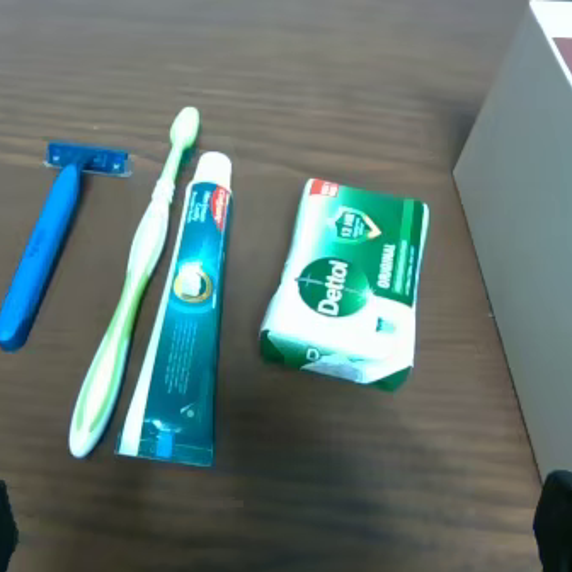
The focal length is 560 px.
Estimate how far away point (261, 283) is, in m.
0.248
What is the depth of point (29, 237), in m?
0.240
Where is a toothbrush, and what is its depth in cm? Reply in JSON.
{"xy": [96, 400], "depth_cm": 20.2}
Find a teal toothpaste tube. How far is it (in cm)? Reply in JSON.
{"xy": [167, 433], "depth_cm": 19.7}
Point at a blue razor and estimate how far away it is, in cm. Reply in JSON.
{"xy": [77, 159], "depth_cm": 27.4}
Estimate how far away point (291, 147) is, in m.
0.301
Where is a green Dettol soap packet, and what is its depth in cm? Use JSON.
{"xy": [337, 329], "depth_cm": 20.2}
